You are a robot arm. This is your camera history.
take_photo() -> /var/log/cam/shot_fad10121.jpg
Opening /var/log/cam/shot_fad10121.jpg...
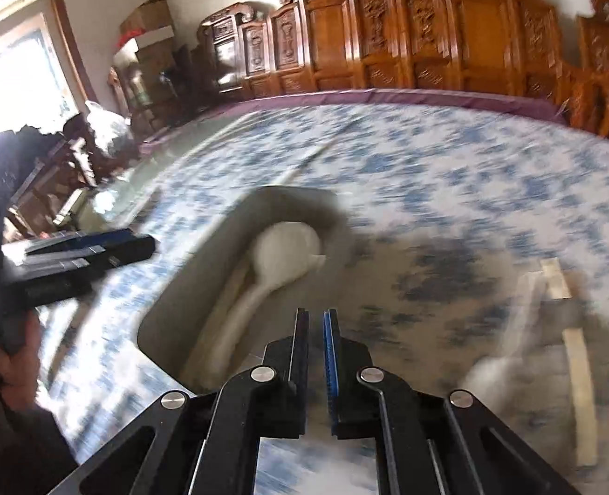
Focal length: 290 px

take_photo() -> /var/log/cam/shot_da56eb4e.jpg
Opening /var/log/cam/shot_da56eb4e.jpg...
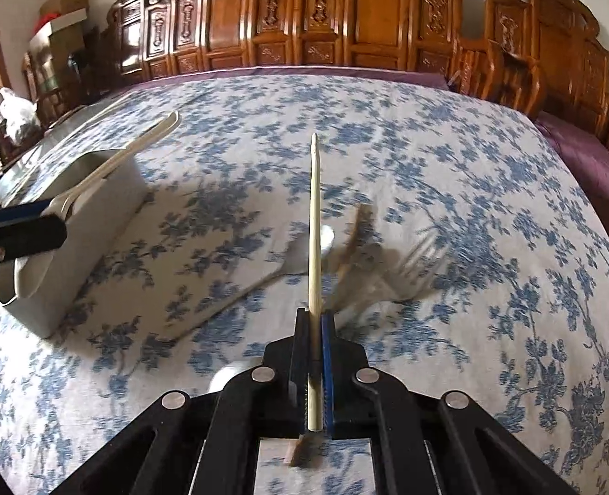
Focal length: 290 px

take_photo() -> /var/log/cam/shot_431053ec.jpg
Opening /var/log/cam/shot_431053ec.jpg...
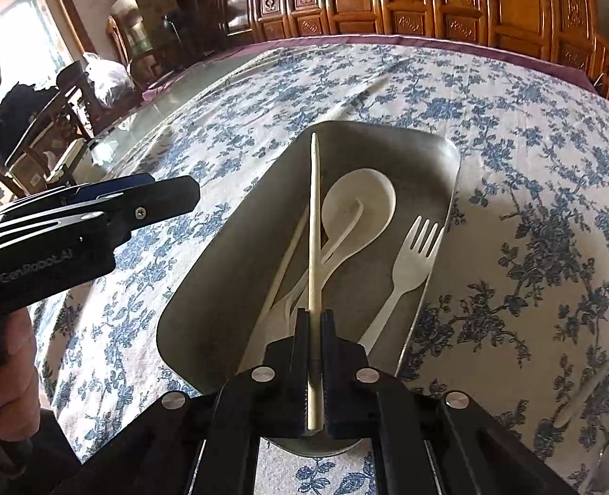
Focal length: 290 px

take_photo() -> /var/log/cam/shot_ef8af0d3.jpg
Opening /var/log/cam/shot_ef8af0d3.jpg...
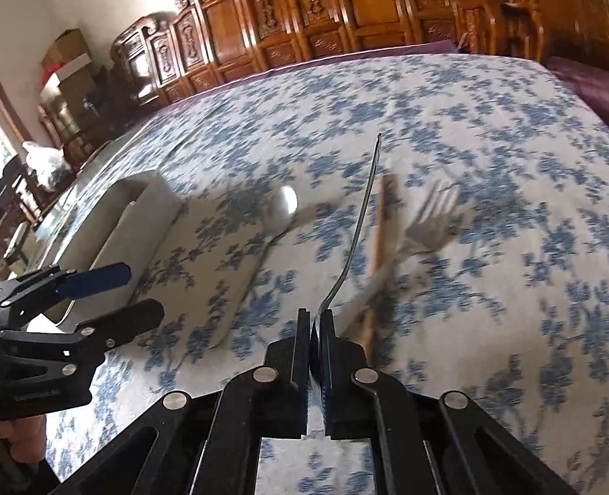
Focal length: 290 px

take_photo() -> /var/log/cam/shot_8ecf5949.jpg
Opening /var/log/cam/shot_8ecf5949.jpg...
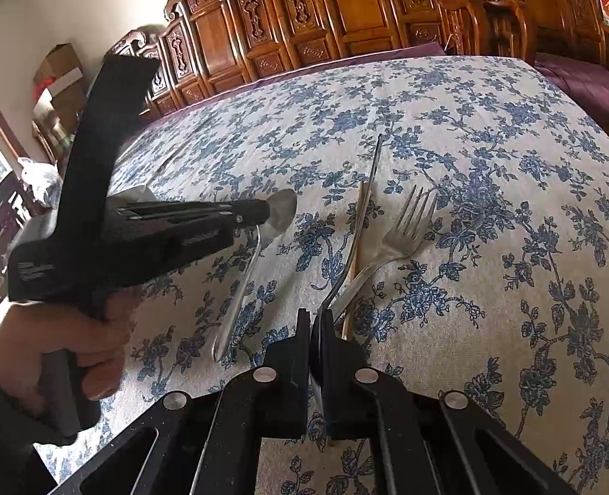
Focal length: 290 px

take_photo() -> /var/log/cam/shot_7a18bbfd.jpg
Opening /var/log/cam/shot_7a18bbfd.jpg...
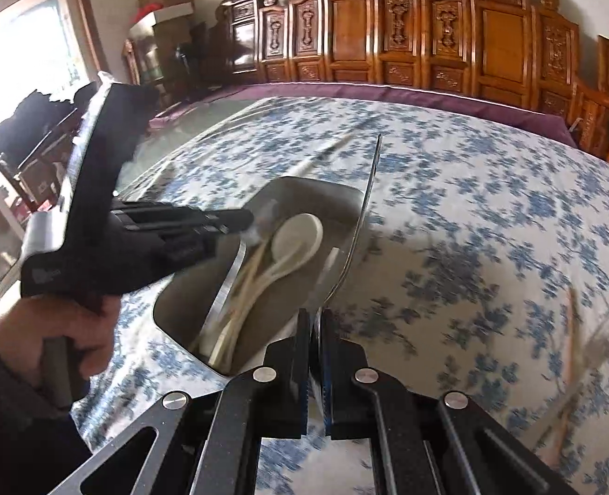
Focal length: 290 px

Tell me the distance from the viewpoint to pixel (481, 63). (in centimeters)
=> About 82.1 centimetres
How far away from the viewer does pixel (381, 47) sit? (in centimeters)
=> About 103.2 centimetres
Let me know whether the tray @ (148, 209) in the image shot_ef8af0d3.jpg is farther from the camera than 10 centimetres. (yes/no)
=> Yes
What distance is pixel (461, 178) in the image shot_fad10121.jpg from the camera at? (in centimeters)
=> About 32.5 centimetres
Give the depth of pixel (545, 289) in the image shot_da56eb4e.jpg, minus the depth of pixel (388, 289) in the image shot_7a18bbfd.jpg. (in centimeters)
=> -7.9 centimetres
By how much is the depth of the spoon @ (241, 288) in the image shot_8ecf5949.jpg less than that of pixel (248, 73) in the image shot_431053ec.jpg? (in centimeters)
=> 30.8 centimetres
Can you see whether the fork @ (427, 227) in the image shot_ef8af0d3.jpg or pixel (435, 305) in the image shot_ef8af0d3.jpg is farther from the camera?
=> The fork @ (427, 227) in the image shot_ef8af0d3.jpg
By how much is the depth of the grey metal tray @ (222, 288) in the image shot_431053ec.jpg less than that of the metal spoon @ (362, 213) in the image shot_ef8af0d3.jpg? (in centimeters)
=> 4.3 centimetres
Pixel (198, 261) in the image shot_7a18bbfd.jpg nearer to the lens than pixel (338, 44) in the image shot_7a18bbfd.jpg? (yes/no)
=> Yes
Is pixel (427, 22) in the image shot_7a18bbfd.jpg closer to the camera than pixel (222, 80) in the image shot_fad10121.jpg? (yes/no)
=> Yes
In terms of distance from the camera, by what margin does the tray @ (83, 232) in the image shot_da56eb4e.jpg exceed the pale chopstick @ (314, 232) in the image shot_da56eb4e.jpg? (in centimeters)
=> About 4.1 centimetres
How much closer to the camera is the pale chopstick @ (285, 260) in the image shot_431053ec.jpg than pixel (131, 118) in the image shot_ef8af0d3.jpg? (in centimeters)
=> 139.5 centimetres
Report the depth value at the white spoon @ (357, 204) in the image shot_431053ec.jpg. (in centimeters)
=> About 19.9 centimetres
